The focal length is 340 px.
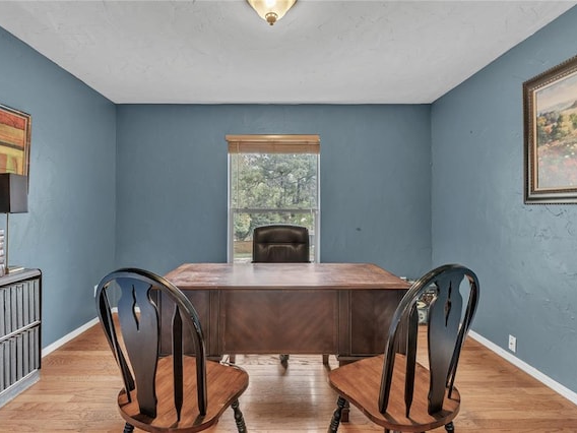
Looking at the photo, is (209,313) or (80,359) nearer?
(209,313)

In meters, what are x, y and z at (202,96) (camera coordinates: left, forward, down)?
(0.91, 3.64, -1.28)

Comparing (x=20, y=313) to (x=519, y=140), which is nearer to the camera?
(x=20, y=313)

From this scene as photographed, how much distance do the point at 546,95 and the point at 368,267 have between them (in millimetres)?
1657

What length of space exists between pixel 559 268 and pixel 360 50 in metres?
2.04

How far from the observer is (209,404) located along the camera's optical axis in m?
1.24

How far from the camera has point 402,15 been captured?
217cm

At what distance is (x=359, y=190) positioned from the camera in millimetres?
4004

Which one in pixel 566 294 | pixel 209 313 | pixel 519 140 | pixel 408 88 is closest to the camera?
pixel 209 313

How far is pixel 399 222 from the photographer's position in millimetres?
4024

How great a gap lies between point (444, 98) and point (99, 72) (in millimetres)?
3408

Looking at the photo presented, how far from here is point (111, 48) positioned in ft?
8.41

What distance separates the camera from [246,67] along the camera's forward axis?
9.59ft

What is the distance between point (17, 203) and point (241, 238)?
2.23m

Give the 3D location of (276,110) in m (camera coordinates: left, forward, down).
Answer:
(0.14, 3.93, -1.21)

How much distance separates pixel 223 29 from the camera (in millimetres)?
2320

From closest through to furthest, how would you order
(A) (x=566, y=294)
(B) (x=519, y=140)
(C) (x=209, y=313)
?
(C) (x=209, y=313)
(A) (x=566, y=294)
(B) (x=519, y=140)

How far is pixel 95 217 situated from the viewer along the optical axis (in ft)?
11.7

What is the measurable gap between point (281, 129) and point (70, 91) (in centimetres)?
208

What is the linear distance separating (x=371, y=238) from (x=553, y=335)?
6.43 feet

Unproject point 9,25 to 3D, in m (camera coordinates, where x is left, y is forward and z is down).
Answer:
(1.86, 2.26, -1.27)

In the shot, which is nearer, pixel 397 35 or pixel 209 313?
pixel 209 313

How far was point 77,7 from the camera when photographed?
6.72ft
